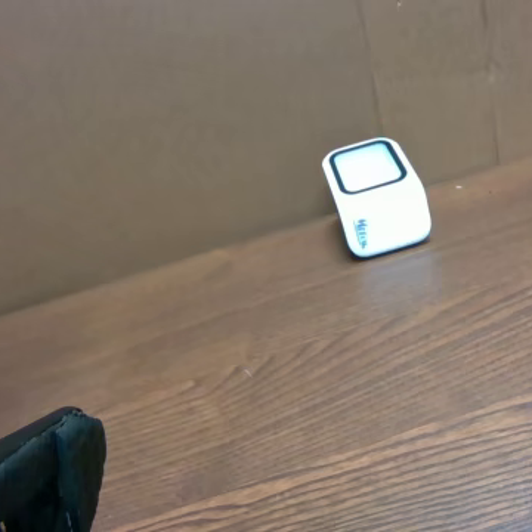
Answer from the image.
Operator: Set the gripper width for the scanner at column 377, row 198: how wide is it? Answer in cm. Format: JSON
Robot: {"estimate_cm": 9.1}
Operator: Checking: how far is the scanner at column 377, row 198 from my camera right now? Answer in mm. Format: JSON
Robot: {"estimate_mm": 480}
